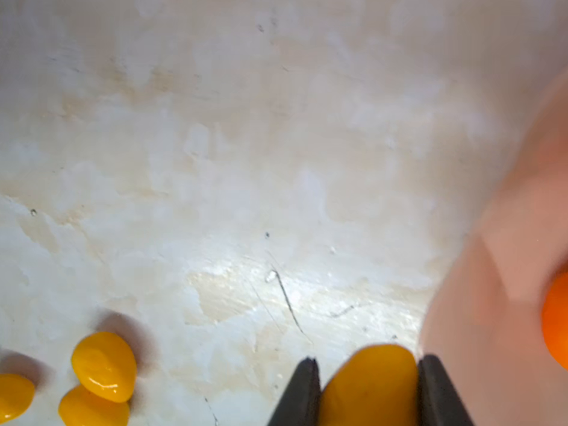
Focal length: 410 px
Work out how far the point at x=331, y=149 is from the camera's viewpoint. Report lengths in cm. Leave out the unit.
20.3
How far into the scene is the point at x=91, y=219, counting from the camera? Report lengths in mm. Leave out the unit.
258
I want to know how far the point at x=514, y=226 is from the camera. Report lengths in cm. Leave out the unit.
14.6
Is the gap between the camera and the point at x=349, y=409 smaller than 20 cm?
Yes
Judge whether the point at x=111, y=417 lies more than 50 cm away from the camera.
No
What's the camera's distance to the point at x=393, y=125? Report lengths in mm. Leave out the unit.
190
